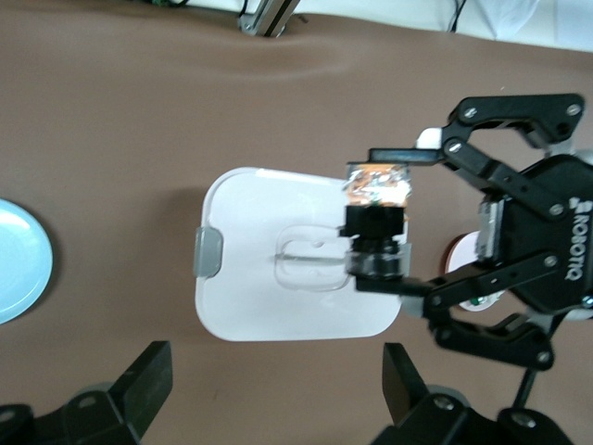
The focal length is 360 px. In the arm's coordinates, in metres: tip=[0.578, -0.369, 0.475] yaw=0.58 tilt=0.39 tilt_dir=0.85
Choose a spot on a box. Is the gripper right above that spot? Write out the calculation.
Box: at (269, 278)
Spot straight below the gripper: (199, 279)
Gap right in the image ≈ 0.094 m
Gap up in the image ≈ -0.004 m
Image right, in the arm's axes = (cos(yaw), sin(yaw)) = (cos(0.58), sin(0.58)) = (0.836, 0.548)
Image up, in the arm's axes = (-sin(yaw), cos(yaw)) = (-0.548, 0.836)
Move = gap right × image right + gap up × image up = 0.094 × (0.836, 0.548) + (-0.004) × (-0.548, 0.836) = (0.081, 0.048) m
Goal = tip + move = (0.578, -0.369) + (0.081, 0.048) = (0.659, -0.321) m
Length of the move = √(0.081² + 0.048²) = 0.094 m
Lined up (within 0.02 m)? 0.094 ≥ 0.02, so no
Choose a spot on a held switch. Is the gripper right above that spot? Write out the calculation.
Held switch: at (378, 185)
Spot straight below the gripper: (199, 279)
Gap right in the image ≈ 0.076 m
Gap up in the image ≈ 0.087 m
Image right, in the arm's axes = (cos(yaw), sin(yaw)) = (cos(0.58), sin(0.58)) = (0.836, 0.548)
Image up, in the arm's axes = (-sin(yaw), cos(yaw)) = (-0.548, 0.836)
Move = gap right × image right + gap up × image up = 0.076 × (0.836, 0.548) + 0.087 × (-0.548, 0.836) = (0.016, 0.114) m
Goal = tip + move = (0.578, -0.369) + (0.016, 0.114) = (0.594, -0.255) m
Length of the move = √(0.016² + 0.114²) = 0.115 m
Lined up (within 0.02 m)? 0.115 ≥ 0.02, so no
